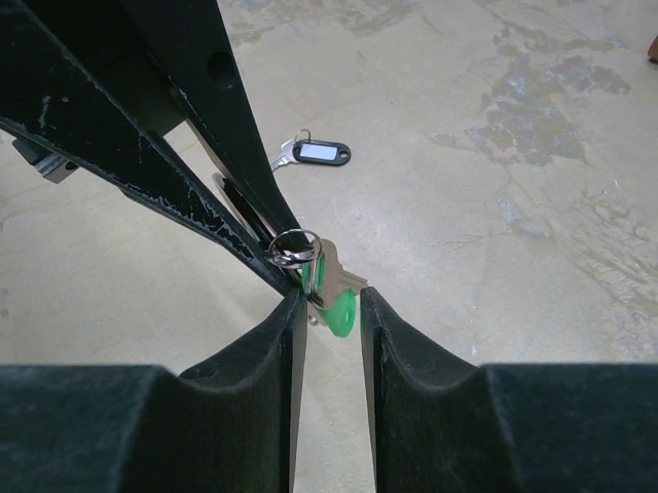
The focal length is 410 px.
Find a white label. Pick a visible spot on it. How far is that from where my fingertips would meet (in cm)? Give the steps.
Where the fingertips would meet: pixel (332, 294), depth ≈ 15.0 cm
White label: pixel (314, 151), depth ≈ 33.5 cm
Ahead = object depth - fingertip depth = 33.5 - 15.0 = 18.5 cm
Right of the fingertips ≈ -1.7 cm
Down from the fingertips ≈ -9.9 cm
Straight-line distance = sqrt(ahead^2 + right^2 + down^2) = sqrt(18.5^2 + (-1.7)^2 + (-9.9)^2) = 21.1 cm
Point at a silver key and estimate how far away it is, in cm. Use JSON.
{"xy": [286, 158], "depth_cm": 33.7}
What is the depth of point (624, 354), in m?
0.24
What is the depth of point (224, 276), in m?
0.29
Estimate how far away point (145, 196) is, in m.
0.11
